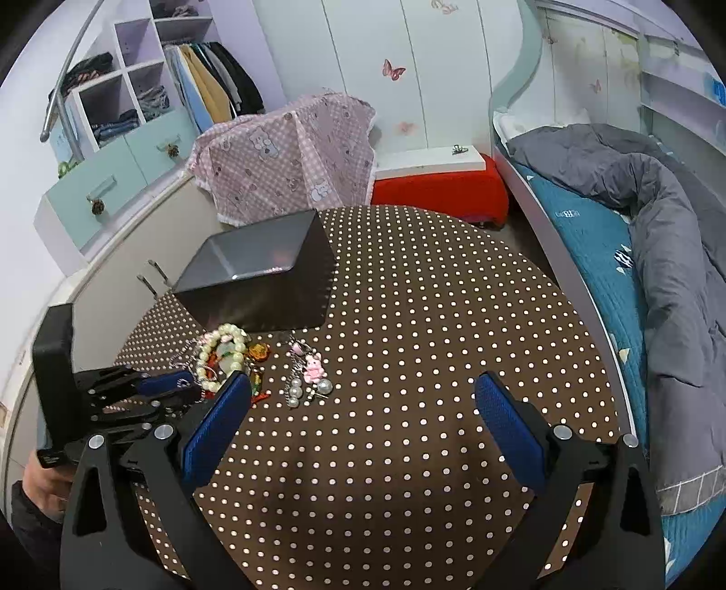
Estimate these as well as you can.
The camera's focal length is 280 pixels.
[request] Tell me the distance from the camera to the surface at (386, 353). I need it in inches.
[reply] about 8.3 inches
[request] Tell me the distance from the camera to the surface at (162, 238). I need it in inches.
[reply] about 29.6 inches
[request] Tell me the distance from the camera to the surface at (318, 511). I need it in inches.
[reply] about 5.3 inches
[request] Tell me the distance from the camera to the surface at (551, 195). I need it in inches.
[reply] about 30.8 inches
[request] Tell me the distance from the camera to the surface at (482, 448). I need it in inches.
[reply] about 5.6 inches
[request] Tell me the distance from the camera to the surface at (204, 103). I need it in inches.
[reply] about 34.1 inches
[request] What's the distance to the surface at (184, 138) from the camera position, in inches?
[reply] about 34.1 inches
